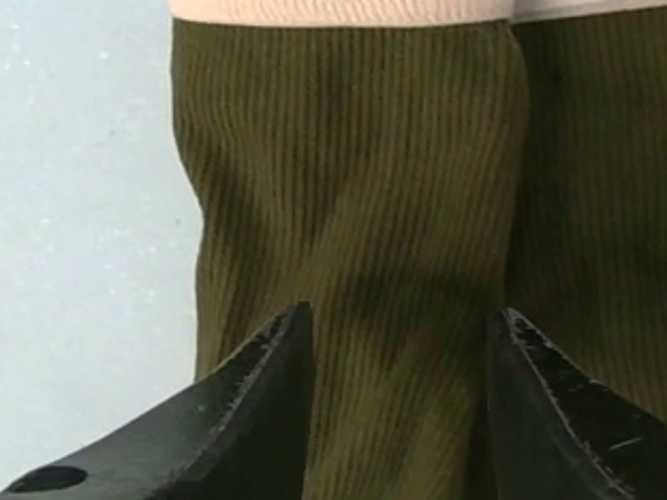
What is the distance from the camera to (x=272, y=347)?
121 millimetres

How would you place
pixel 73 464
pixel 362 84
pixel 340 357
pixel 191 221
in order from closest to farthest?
1. pixel 73 464
2. pixel 362 84
3. pixel 340 357
4. pixel 191 221

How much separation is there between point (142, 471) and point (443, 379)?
3.55 inches

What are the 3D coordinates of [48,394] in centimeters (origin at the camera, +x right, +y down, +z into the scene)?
(-8.3, 4.1, 25.1)

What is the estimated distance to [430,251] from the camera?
0.503ft

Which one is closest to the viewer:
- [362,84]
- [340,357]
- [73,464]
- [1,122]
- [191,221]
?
[73,464]

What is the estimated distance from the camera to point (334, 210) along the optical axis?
0.510 ft

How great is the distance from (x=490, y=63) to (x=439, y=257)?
1.45 inches

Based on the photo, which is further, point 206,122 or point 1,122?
point 1,122

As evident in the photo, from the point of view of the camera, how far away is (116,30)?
0.663ft

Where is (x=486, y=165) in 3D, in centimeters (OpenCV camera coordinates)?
(2.6, -1.5, 14.3)

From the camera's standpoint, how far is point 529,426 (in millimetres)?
95

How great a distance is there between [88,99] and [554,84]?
0.392 feet

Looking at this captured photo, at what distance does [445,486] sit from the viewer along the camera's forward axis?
0.17 meters

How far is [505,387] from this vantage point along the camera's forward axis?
116 mm

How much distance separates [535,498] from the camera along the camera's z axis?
0.09 metres

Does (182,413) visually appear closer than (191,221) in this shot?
Yes

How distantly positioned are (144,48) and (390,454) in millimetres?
109

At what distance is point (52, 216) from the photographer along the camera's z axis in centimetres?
23.0

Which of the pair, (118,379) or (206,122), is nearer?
(206,122)

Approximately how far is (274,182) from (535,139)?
1.93 inches

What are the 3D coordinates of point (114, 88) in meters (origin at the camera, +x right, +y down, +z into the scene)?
(-0.053, -0.040, 0.208)

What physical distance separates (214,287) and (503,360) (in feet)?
0.23
